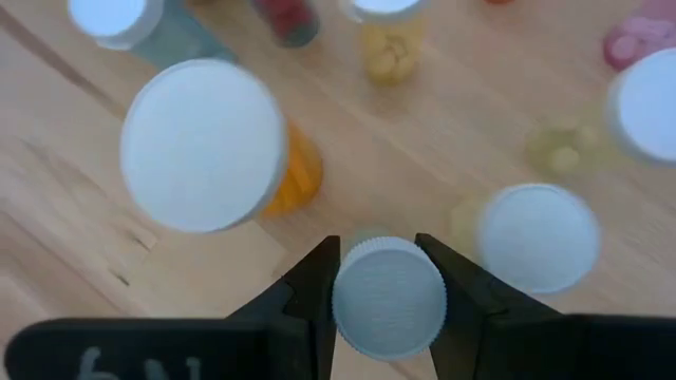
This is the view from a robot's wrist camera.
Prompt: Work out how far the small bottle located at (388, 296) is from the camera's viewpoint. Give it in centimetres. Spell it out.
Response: eight centimetres

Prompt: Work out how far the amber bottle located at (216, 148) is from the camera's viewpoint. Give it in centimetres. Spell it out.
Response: nine centimetres

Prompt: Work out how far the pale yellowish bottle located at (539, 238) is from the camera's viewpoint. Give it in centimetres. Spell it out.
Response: eight centimetres

